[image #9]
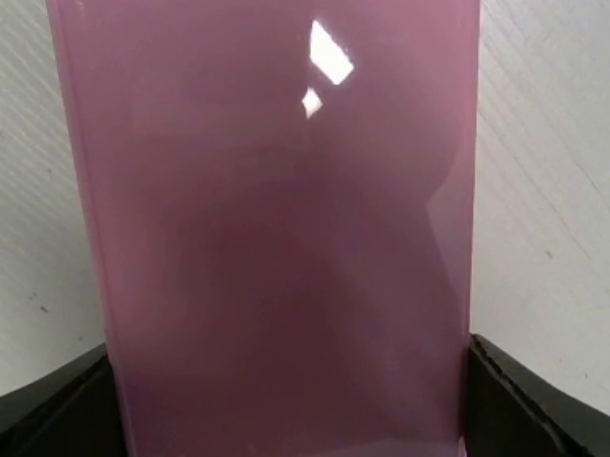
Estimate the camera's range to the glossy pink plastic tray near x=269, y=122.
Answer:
11.1 cm.
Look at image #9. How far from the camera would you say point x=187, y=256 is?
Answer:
11.5 cm.
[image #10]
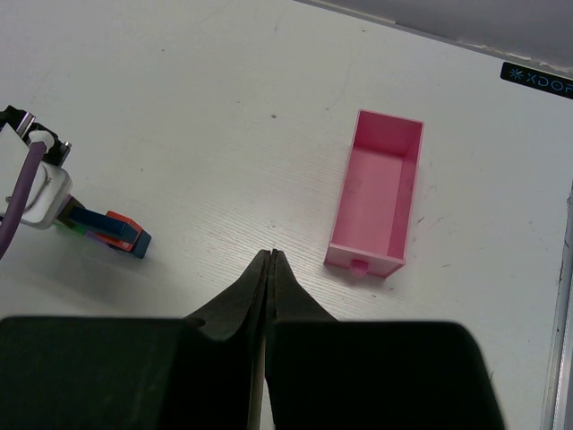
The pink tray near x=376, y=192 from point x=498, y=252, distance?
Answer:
15.6 cm.
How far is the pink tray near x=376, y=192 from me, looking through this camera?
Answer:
43.3 cm.
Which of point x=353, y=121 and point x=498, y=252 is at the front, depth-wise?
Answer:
Point x=498, y=252.
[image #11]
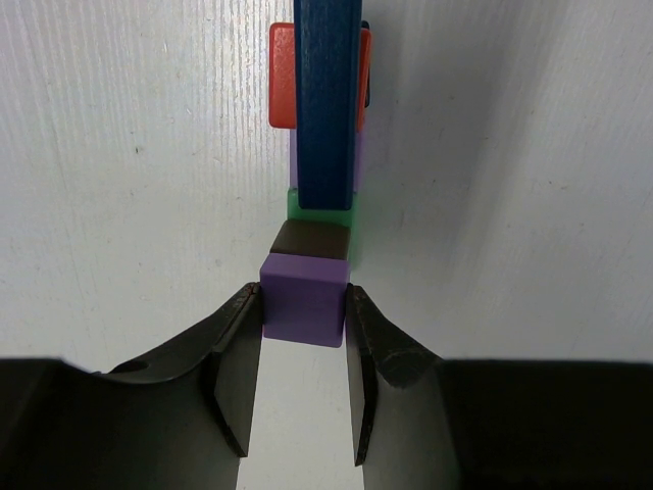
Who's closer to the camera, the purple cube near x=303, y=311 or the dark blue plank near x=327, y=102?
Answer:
The dark blue plank.
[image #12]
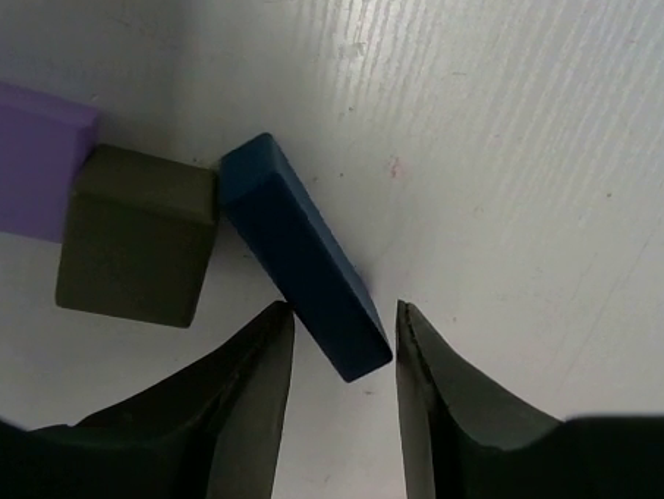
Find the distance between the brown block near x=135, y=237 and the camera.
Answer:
12.0 cm.
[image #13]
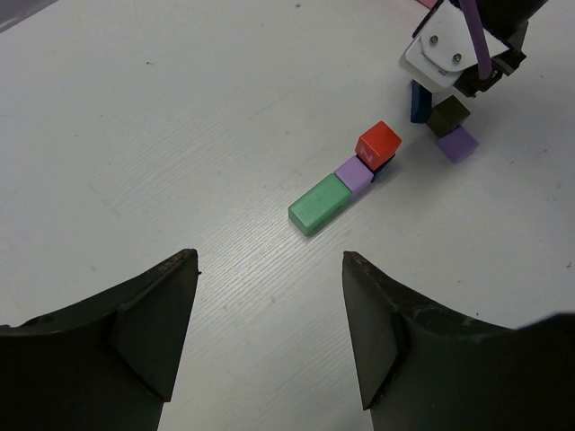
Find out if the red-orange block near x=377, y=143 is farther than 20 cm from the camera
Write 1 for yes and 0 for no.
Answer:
1
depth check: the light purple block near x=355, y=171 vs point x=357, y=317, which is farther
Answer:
The light purple block near x=355, y=171.
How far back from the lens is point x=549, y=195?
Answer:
37.6 cm.
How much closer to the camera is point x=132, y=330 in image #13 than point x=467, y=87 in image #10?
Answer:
40.2 cm.
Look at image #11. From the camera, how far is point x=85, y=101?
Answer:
18.4 cm.
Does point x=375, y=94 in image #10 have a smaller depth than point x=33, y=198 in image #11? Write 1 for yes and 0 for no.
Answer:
0
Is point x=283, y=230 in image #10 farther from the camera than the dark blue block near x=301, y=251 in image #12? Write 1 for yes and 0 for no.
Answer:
1
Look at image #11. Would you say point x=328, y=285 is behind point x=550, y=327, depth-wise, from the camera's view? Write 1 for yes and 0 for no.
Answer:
0
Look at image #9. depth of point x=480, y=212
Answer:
19.3 cm.
